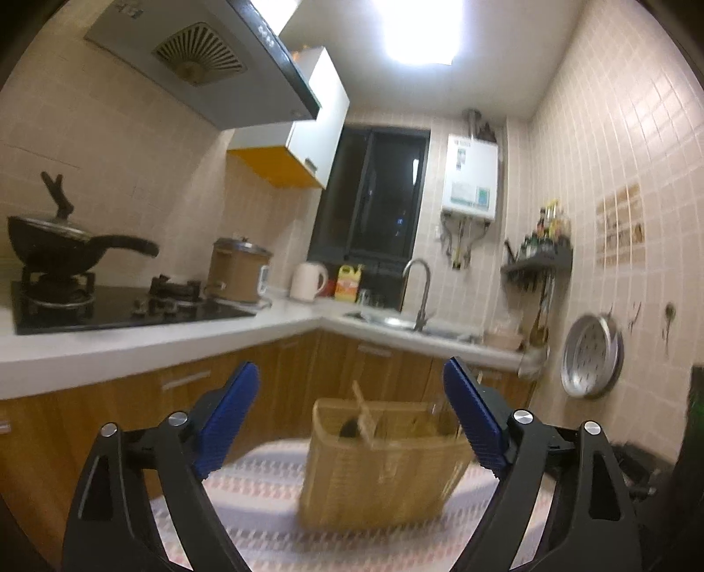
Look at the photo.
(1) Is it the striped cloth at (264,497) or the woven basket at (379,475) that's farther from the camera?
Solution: Looks like the striped cloth.
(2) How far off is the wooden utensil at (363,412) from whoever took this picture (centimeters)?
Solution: Depth: 26.8cm.
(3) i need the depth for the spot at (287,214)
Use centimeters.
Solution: It's roughly 157.2cm from the lens.
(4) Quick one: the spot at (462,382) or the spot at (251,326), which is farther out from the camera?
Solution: The spot at (251,326).
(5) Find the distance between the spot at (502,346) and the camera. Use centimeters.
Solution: It's 112.6cm away.
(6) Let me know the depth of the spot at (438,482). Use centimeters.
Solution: Roughly 23.2cm.
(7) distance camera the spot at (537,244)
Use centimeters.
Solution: Around 91.0cm.
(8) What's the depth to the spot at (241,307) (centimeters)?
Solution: I'd say 91.7cm.
